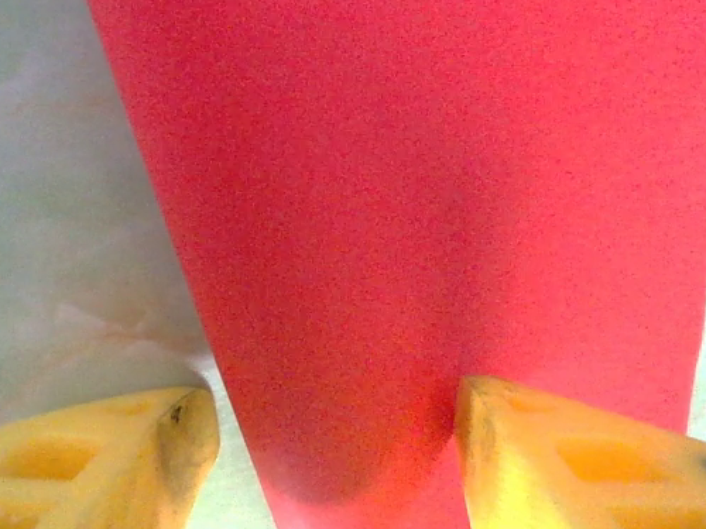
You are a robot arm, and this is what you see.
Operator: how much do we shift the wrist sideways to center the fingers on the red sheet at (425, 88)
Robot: right: 1.3 cm
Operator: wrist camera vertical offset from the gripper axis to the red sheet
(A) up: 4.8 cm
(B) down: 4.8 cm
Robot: (A) up: 4.8 cm
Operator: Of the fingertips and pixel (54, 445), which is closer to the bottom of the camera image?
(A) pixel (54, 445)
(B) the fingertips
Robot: (A) pixel (54, 445)
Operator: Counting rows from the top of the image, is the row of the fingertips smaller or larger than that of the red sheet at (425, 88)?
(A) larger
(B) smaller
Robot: (A) larger
